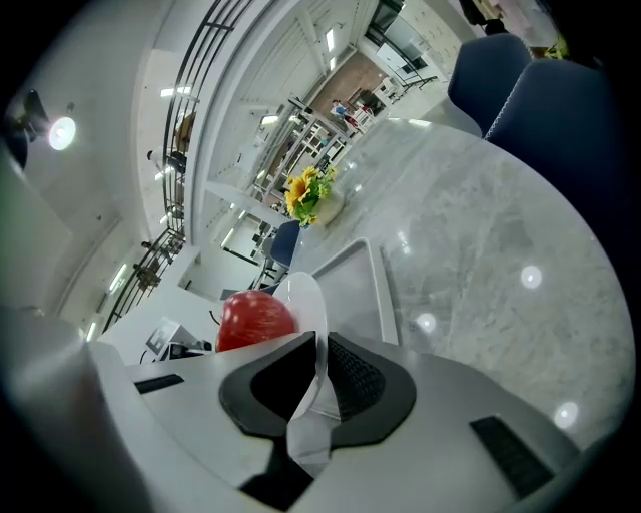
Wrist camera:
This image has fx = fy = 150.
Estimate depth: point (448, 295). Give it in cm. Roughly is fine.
13 cm.
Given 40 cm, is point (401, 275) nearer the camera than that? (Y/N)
Y.
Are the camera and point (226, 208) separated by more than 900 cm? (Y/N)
N.
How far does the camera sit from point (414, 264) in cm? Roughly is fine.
19 cm.
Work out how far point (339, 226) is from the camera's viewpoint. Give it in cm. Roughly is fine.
43 cm.
